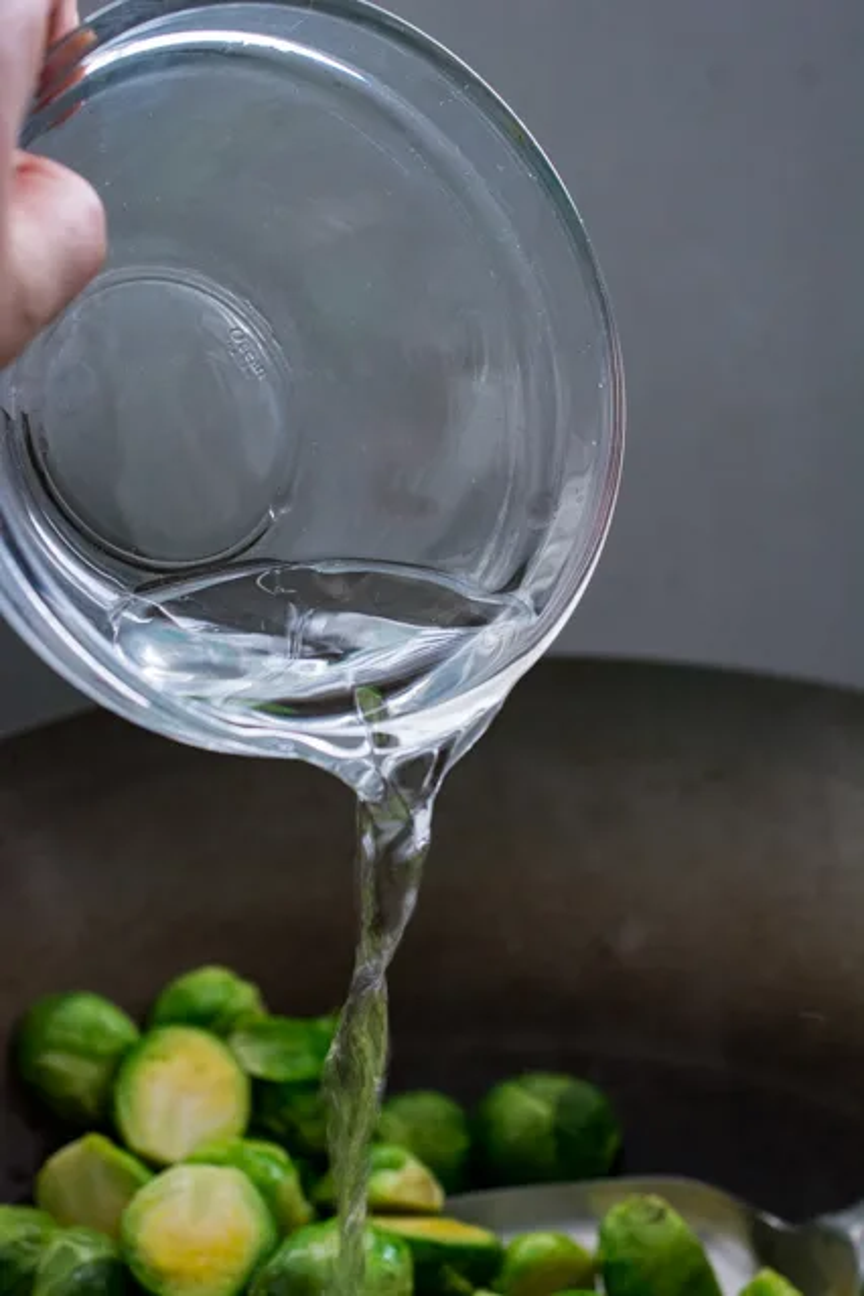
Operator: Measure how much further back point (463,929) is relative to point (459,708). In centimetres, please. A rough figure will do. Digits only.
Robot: 15
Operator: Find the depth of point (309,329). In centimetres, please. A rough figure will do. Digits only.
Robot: 51
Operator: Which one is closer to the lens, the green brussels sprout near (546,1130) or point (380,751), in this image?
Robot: point (380,751)
